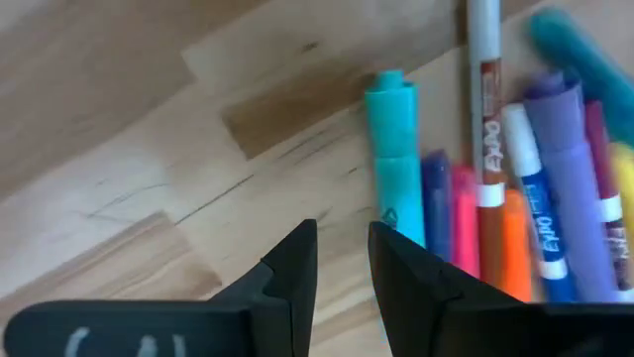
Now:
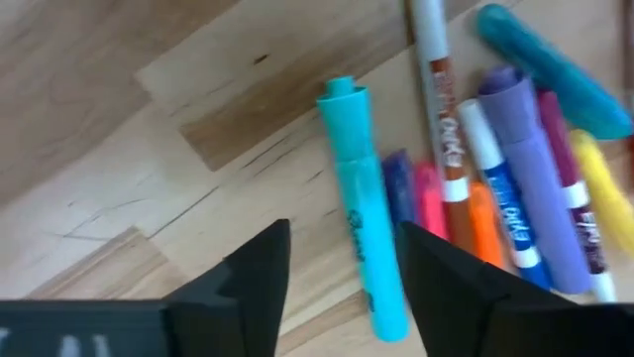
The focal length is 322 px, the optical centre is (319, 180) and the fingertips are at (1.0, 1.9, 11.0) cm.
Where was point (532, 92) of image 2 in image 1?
[580, 101]
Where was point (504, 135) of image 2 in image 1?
[546, 143]
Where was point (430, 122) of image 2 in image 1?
[473, 124]
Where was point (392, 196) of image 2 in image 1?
[427, 197]
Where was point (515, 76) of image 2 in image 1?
[565, 83]
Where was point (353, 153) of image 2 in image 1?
[395, 150]
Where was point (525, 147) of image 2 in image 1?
[566, 156]
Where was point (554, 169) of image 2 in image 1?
[592, 180]
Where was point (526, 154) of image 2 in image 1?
[566, 163]
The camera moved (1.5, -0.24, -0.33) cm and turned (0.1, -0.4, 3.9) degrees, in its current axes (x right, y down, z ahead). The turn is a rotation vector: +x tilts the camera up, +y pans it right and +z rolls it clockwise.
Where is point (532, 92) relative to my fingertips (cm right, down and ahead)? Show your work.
Match in image 1: (580, 101)
Lens distortion: small
Without the rotation = (580, 101) rotated by (-0.1, 0.4, -3.9) degrees = (578, 83)
Shift in x = 578 - 532 = 46 px
Pixels from centre = 578 - 319 = 259 px
Depth = (focal length * move right - pixels from centre * move ahead) / shift = (322 * 1.5 - 259 * (-0.33)) / 46 = (483 - (-85.47)) / 46 = 568.47 / 46 = 12.4 cm
Right of the camera: about 8.4 cm
Down from the camera: about -3.4 cm
Offset = (right, down, depth) - fingertips = (8.4, -3.4, 12.4) - (1.0, 1.9, 11.0) = (7.4, -5.3, 1.4) cm
Would closing now pinch that exact spot? no
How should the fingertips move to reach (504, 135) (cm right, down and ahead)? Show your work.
Match in image 1: (546, 143)
Lens distortion: small
Without the rotation = (546, 143) rotated by (-0.1, 0.4, -3.9) degrees = (546, 128)
Shift in x = 546 - 504 = 42 px
Pixels from centre = 546 - 319 = 227 px
Depth = (focal length * move right - pixels from centre * move ahead) / shift = (322 * 1.5 - 227 * (-0.33)) / 42 = (483 - (-74.91)) / 42 = 557.91 / 42 = 13.3 cm
Right of the camera = (x - centre x) * depth / focal length = (504 - 319) * 13.3 / 322 = 7.6 cm
Down from the camera = (y - centre y) * depth / focal length = (135 - 180) * 13.3 / 322 = -1.9 cm
Offset = (right, down, depth) - fingertips = (7.6, -1.9, 13.3) - (1.0, 1.9, 11.0) = (6.6, -3.8, 2.3) cm
Would closing now pinch that exact spot? no
